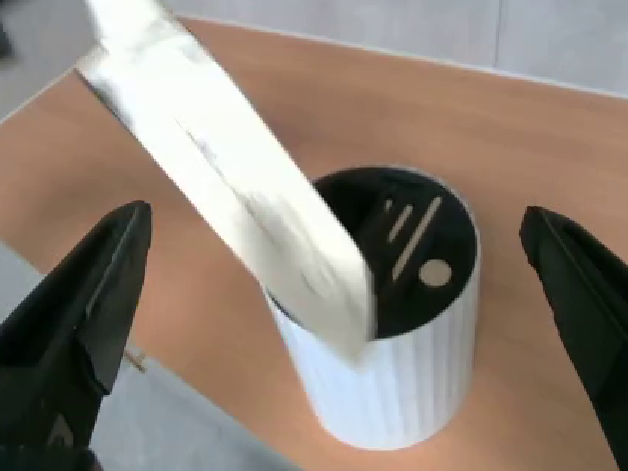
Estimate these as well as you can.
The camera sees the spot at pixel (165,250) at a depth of sixty-five centimetres.
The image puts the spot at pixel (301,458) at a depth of forty-five centimetres.
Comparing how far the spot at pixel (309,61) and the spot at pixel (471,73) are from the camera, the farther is the spot at pixel (309,61).
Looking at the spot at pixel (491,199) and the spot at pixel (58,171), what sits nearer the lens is the spot at pixel (491,199).
